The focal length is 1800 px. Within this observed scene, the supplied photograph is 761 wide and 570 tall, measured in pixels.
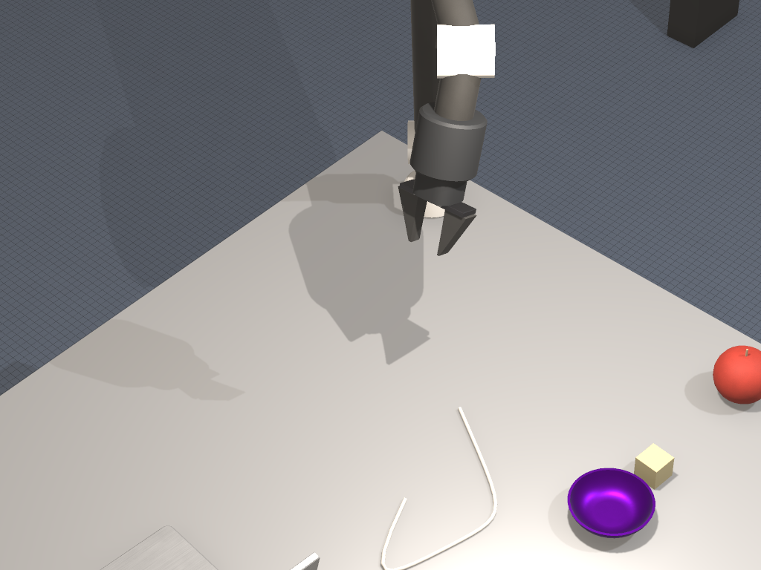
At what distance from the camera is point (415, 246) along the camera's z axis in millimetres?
2329

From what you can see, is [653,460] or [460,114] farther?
[653,460]

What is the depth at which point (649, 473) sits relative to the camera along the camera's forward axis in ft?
6.610

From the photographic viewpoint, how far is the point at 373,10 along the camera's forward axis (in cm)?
397.3

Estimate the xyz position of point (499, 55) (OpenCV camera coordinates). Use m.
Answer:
(0.254, -0.490, 3.840)

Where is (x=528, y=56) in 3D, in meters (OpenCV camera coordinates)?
(0.314, -0.486, 3.833)

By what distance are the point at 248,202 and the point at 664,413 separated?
155.8cm

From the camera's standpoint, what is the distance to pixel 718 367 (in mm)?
2093

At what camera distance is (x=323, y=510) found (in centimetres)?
201.5

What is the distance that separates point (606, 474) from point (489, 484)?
132mm

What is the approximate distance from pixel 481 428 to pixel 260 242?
0.430 metres

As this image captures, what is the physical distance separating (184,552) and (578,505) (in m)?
0.437

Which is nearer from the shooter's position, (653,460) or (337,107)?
(653,460)

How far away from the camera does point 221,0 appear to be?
4.016 meters

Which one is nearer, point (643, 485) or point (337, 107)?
point (643, 485)

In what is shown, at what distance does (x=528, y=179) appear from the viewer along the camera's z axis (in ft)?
11.615

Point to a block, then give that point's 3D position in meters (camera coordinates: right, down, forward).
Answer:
(654, 466), at (0.306, 0.203, 2.009)

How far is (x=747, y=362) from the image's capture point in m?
2.076
